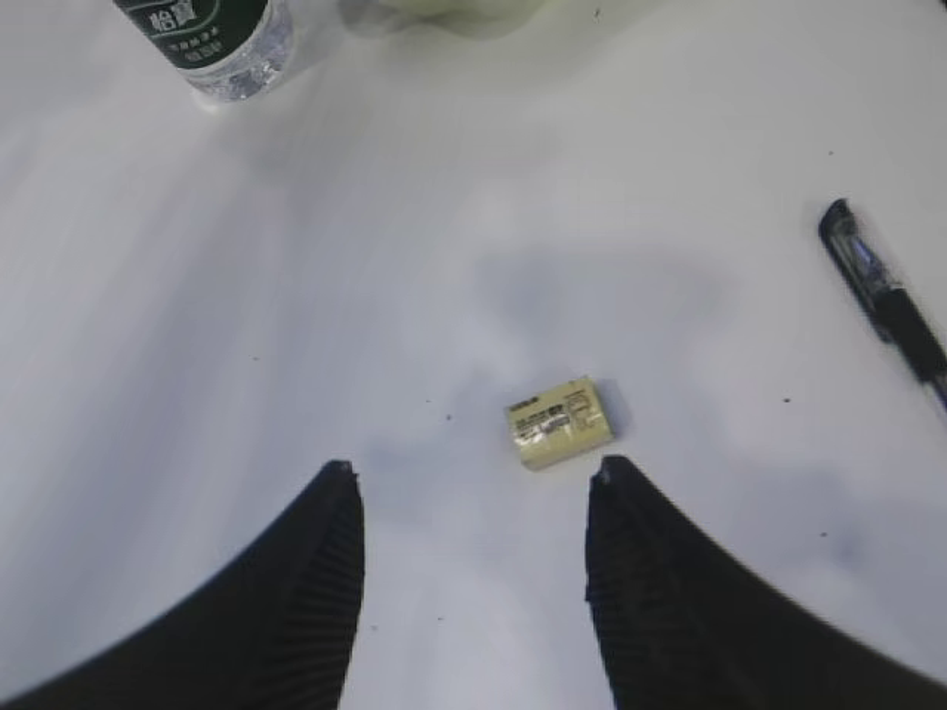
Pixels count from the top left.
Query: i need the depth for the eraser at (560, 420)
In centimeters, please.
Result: 25cm.
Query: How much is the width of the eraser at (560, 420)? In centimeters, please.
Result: 3cm.
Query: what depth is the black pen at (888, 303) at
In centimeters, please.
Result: 23cm.
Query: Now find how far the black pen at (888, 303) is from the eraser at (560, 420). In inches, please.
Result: 4in.
